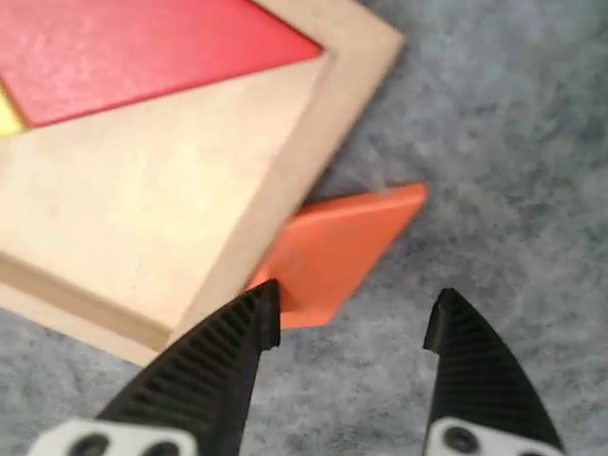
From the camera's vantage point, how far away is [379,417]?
0.157 meters

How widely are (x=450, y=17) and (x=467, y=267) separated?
65 millimetres

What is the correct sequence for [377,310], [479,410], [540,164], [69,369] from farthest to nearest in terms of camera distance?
[69,369], [377,310], [540,164], [479,410]

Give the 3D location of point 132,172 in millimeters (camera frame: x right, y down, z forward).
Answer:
(-47, -15, 112)

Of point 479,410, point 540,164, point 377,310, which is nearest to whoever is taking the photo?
point 479,410

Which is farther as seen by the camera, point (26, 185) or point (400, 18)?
point (26, 185)

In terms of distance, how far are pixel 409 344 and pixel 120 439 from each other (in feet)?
0.299

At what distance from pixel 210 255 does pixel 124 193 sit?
0.092 feet

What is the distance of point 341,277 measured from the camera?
120 mm

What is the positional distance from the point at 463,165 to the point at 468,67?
0.90 inches

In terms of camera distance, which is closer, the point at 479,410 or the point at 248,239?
the point at 479,410

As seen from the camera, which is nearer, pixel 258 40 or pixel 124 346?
pixel 258 40

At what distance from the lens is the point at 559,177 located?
0.106m

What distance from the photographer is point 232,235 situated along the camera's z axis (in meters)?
0.116

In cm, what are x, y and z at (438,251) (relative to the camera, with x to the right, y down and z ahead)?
(3.5, 0.6, 11.9)

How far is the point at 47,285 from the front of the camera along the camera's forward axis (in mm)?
133

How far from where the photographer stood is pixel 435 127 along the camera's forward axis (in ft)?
0.334

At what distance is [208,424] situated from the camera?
0.258ft

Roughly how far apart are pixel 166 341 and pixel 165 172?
0.187ft

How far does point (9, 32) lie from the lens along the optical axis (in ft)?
0.291

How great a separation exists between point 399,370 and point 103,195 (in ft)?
0.348

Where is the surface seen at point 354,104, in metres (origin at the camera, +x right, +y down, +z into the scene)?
(0.009, -0.027, 0.094)

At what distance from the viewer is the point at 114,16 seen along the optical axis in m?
0.086
